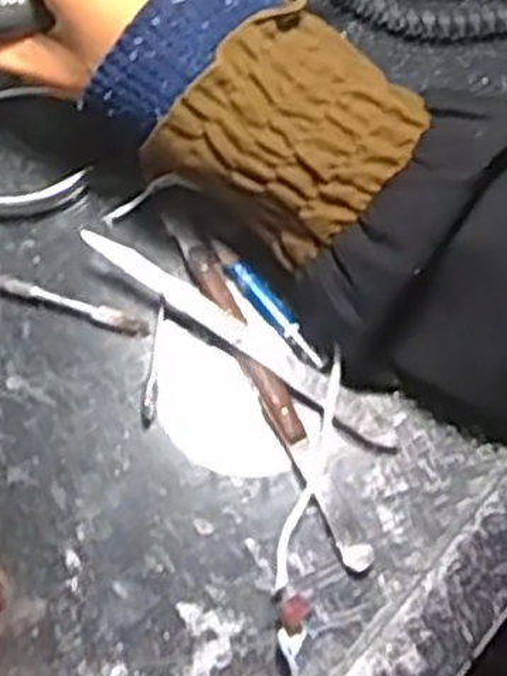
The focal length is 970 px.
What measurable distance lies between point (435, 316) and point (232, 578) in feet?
0.386

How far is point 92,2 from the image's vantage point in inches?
11.99

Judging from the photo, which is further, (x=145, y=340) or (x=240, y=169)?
(x=145, y=340)

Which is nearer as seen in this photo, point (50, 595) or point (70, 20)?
point (70, 20)

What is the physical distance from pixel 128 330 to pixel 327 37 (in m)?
0.136

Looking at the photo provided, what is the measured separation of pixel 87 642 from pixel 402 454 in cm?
13.1

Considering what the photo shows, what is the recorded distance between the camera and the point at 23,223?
1.276ft

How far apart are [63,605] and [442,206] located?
190 millimetres

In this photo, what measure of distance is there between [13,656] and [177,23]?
0.731 ft

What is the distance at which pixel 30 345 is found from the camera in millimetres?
378

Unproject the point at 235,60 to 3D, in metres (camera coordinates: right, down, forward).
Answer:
(-0.006, -0.091, 0.308)

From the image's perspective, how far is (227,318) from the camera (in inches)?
14.60

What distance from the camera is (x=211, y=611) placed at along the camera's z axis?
0.355 metres

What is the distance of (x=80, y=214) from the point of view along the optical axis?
0.395 meters

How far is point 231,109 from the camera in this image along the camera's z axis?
0.313 m

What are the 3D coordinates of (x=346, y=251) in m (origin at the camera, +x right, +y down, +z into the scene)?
(0.032, -0.030, 0.335)

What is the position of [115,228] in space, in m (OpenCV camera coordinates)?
(-0.056, -0.044, 0.388)

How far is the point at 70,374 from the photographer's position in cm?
37.6

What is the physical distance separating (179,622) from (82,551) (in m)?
0.042

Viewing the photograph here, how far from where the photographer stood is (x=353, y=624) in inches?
14.04

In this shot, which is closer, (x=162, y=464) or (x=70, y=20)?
(x=70, y=20)
